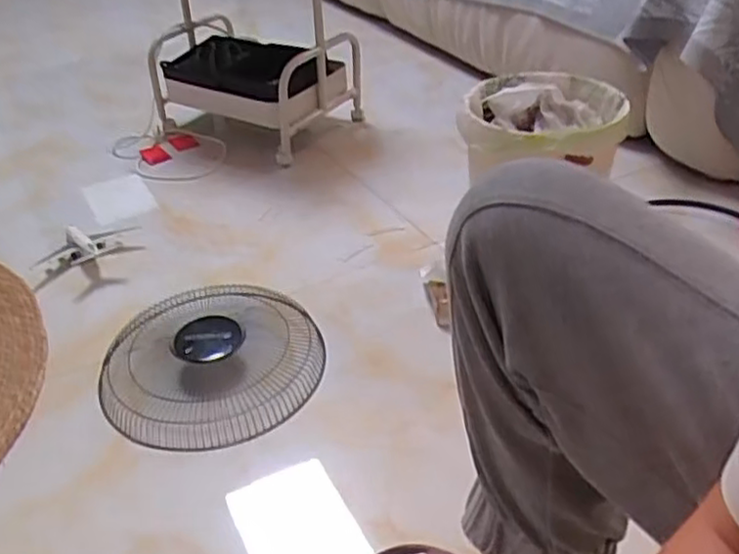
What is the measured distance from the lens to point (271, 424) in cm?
90.9

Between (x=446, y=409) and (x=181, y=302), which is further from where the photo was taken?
(x=181, y=302)

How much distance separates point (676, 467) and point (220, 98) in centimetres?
125.2

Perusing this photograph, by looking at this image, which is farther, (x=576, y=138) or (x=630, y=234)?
(x=576, y=138)

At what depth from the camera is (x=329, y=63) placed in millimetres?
1473

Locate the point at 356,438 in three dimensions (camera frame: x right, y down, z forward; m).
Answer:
(-0.017, 0.206, 0.890)

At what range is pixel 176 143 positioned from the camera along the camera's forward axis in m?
1.611

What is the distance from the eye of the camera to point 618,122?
100.5 centimetres

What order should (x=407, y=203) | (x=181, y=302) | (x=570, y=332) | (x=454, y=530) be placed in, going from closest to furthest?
(x=570, y=332), (x=454, y=530), (x=181, y=302), (x=407, y=203)

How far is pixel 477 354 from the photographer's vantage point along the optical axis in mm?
478

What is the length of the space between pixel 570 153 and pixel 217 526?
676 mm

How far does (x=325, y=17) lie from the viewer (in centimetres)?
212.3

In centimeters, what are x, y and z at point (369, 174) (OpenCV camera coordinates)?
(-0.2, -22.1, 150.9)

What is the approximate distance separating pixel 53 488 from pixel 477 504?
1.862 feet

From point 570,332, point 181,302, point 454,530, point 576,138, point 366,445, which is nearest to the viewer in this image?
point 570,332

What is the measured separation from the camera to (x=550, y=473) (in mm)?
488

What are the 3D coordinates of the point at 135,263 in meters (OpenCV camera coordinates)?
(-0.418, -0.024, 1.230)

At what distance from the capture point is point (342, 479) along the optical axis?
828 mm

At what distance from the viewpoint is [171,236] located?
1.303 m

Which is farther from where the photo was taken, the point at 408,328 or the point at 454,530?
the point at 408,328

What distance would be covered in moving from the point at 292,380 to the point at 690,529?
669mm

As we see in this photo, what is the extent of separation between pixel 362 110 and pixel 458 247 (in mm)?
1280

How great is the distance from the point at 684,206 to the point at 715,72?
26.4cm
